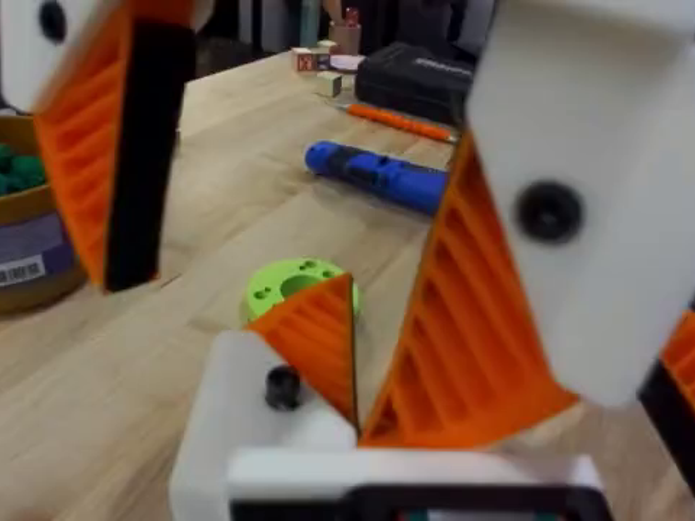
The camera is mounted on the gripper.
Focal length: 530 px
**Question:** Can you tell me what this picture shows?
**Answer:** It shows a gripper's white and orange fingers close to the camera, above a wooden table with a lime green ring, a blue cylindrical tool, a black case and other small items.

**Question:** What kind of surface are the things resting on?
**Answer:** They are resting on a light wooden tabletop.

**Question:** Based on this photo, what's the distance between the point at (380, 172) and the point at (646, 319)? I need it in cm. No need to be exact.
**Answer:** About 48 cm

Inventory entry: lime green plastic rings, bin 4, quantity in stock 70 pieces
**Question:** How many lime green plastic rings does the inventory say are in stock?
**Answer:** The inventory lists 70 pieces in stock.

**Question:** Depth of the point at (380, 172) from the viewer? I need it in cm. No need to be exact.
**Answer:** About 56 cm

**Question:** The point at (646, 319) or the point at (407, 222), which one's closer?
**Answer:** The point at (646, 319)

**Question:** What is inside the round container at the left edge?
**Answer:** There are some dark green things inside it.

